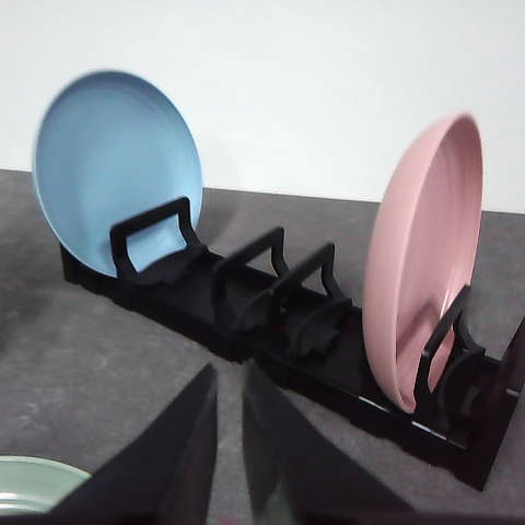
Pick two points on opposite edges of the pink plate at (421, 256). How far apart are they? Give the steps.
Physical span ≈ 17.1 cm
Edge pixels: (390, 399), (451, 116)
Apparent span = √((451 - 390)² + (399 - 116)²) = 289 px
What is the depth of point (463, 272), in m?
0.41
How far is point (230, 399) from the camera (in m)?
0.36
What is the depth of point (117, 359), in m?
0.40
